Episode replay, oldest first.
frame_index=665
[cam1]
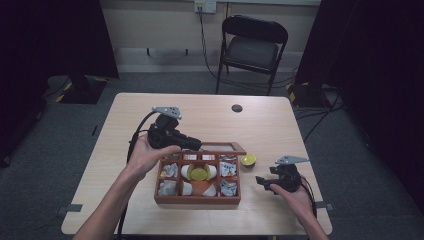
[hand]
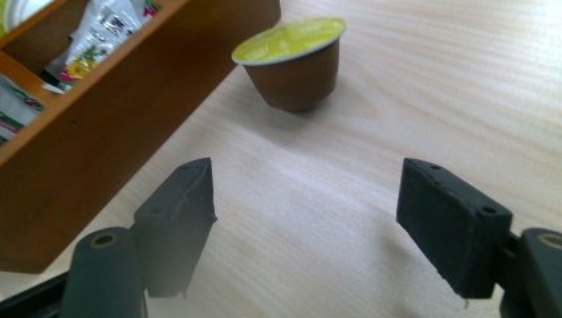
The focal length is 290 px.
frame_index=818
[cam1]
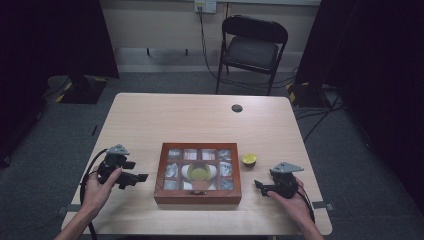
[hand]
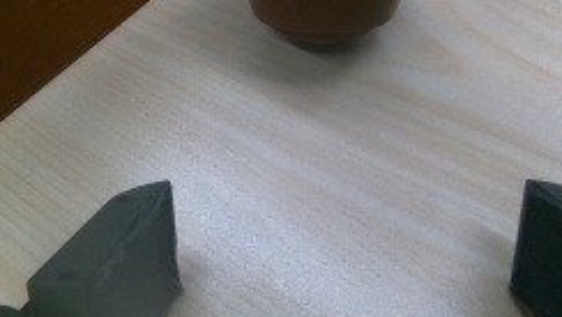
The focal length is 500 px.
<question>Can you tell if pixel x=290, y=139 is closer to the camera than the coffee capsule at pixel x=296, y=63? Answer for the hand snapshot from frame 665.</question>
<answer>no</answer>
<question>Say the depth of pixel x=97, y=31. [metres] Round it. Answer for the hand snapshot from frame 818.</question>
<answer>The distance between the lens and pixel x=97, y=31 is 0.14 m.</answer>
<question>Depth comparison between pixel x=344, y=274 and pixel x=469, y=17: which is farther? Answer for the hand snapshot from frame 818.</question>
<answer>Comparing pixel x=469, y=17 and pixel x=344, y=274, the more distant object is pixel x=469, y=17.</answer>
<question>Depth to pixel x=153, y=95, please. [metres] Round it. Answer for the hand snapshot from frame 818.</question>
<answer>The image puts pixel x=153, y=95 at a depth of 0.13 m.</answer>
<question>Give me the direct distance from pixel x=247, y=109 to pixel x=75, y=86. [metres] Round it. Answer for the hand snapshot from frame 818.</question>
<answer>The vector from pixel x=247, y=109 to pixel x=75, y=86 has a length of 0.05 m.</answer>
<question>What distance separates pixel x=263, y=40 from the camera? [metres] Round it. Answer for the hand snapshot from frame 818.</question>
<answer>From the look of it, pixel x=263, y=40 is 0.14 m from the camera.</answer>
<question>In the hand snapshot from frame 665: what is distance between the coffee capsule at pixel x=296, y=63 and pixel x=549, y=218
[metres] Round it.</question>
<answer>Measured point to point, the coffee capsule at pixel x=296, y=63 and pixel x=549, y=218 are 0.12 m apart.</answer>
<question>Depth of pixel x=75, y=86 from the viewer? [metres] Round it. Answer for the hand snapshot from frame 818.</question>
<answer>From the lens, pixel x=75, y=86 is about 0.14 m away.</answer>
